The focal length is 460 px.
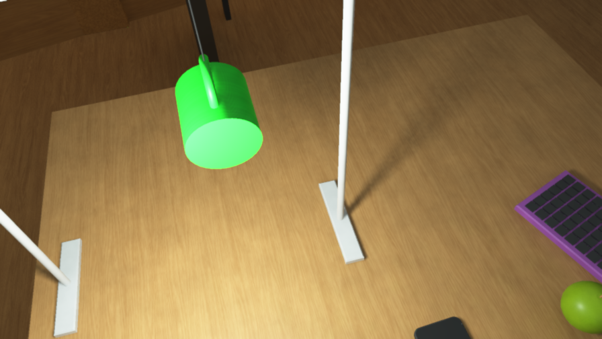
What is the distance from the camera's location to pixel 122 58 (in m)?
2.627

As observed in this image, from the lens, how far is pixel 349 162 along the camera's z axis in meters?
0.868

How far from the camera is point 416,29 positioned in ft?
8.801

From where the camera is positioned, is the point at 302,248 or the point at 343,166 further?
the point at 302,248

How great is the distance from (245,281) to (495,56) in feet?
2.451

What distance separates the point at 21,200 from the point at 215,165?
1869mm

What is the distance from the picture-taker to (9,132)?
2.297 metres

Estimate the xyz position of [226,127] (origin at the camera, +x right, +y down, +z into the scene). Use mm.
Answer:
(-80, -45, 493)

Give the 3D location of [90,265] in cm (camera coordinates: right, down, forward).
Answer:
(-34.3, 15.6, 75.6)

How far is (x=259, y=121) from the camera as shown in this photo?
94.5cm

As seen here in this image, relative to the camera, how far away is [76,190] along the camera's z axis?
2.801 feet

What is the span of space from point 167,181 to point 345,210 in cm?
33.3

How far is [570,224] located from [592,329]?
18.3cm

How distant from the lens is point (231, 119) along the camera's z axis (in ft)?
1.593

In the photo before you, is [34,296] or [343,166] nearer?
[343,166]

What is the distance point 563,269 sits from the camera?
2.351 ft

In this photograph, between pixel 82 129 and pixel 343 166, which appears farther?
pixel 82 129
